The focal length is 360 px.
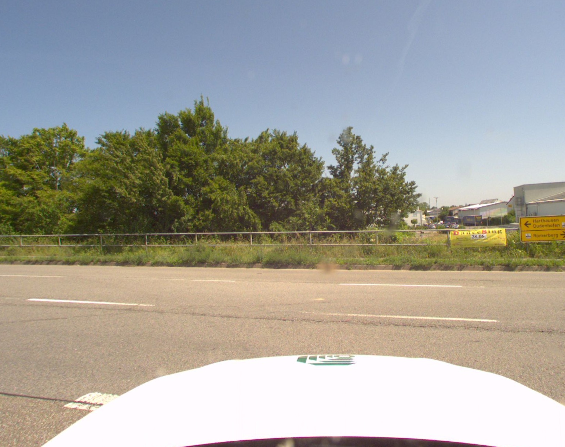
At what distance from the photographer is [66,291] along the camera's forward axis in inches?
373

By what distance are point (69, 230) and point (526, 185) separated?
63.4m

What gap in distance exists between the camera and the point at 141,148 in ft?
66.6

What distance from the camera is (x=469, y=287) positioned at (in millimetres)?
7736

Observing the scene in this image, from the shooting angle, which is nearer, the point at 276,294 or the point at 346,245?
the point at 276,294

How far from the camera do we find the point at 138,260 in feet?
52.4

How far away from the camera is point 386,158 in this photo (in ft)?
65.1

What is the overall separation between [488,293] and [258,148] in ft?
54.3

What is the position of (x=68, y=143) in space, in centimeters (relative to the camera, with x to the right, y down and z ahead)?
(-1475, -551, 2667)

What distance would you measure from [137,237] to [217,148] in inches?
270

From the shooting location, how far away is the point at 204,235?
67.6ft

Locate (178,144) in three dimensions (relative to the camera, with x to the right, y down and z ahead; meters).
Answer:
(-5.77, -4.47, 21.16)

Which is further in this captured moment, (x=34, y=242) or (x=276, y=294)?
(x=34, y=242)

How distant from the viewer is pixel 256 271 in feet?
41.3

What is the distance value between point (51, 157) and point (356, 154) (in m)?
22.9

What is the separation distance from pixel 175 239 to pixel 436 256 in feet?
49.9

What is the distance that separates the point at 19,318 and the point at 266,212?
15.1 meters

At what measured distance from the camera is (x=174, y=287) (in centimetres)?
945

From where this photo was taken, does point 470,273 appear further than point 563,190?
No

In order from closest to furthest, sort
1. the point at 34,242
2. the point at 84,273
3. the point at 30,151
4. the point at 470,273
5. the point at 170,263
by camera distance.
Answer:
the point at 470,273 → the point at 84,273 → the point at 170,263 → the point at 34,242 → the point at 30,151

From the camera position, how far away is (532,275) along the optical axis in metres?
9.44

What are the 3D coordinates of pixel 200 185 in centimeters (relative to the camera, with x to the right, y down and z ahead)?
(-466, -222, 2165)

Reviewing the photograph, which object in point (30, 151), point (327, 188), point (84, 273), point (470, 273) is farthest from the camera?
point (30, 151)
